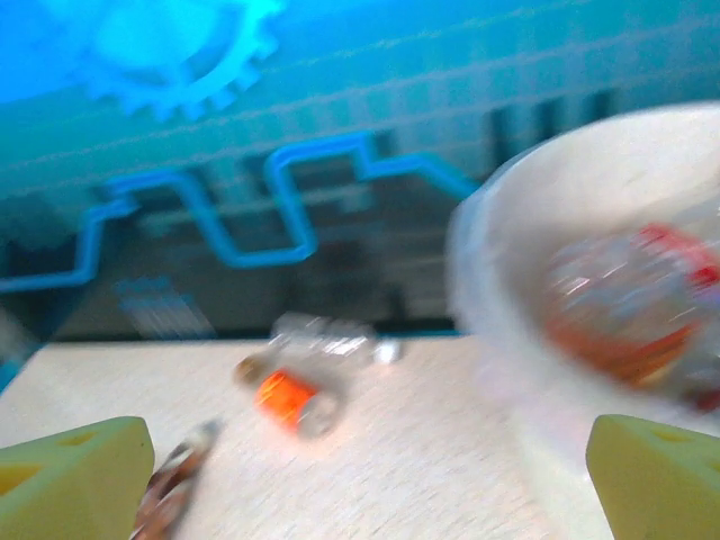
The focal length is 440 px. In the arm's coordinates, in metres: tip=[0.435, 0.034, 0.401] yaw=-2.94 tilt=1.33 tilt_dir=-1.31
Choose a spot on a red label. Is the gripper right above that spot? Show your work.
Red label: at (689, 252)
Going straight down, the gripper lands: below the image
Gap right in the image ≈ 0.186 m
Gap up in the image ≈ 0.179 m
Image right, in the arm's axes = (cos(yaw), sin(yaw)) = (cos(-2.94), sin(-2.94)) = (-0.980, -0.200)
Image up, in the arm's axes = (-sin(yaw), cos(yaw)) = (0.200, -0.980)
Move = gap right · image right + gap up · image up = 0.186 · (-0.980, -0.200) + 0.179 · (0.200, -0.980) = (-0.146, -0.213) m
Target = tip + move = (0.435, 0.034) + (-0.146, -0.213) = (0.289, -0.179) m
Distance to move = √((-0.146)² + (-0.213)²) = 0.258 m
Lined up (within 0.02 m)? 0.258 ≥ 0.02, so no
